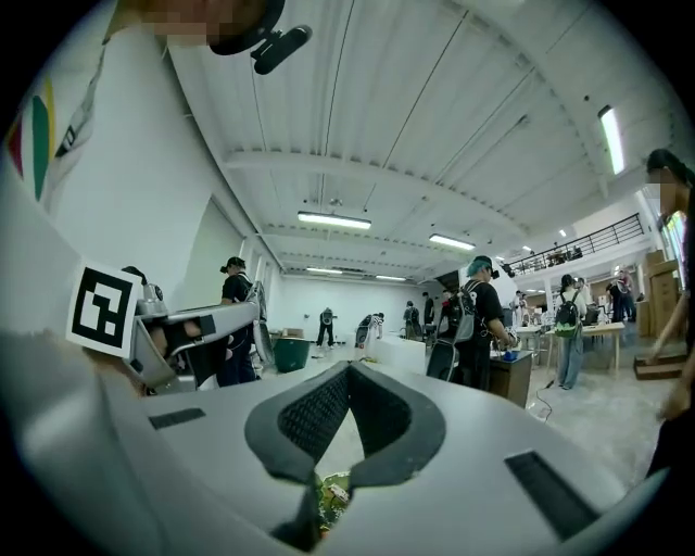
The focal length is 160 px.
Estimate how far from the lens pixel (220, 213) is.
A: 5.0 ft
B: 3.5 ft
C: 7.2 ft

C

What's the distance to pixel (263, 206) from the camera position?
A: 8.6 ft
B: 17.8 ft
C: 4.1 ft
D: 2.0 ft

A

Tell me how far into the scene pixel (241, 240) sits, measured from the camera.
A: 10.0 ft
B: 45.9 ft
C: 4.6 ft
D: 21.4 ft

A

